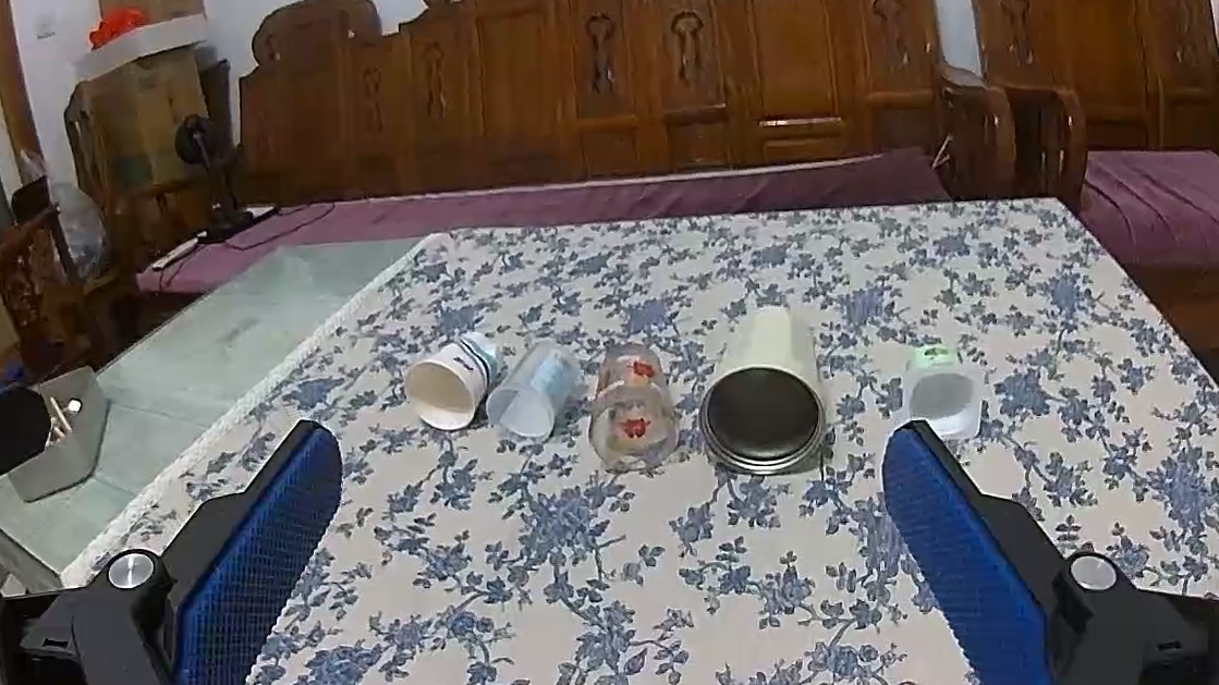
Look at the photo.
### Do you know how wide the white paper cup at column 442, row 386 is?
6.4 cm

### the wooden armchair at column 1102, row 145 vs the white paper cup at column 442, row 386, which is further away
the wooden armchair

